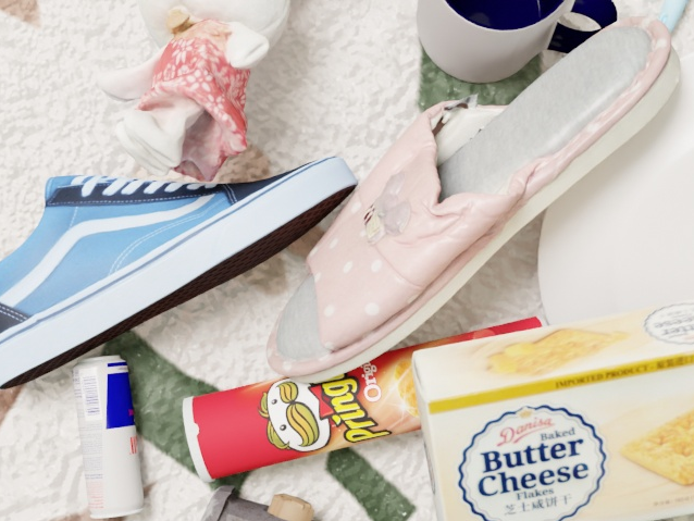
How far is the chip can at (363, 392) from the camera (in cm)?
58.7
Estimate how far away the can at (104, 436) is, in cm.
59.5
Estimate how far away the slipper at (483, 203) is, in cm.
53.5
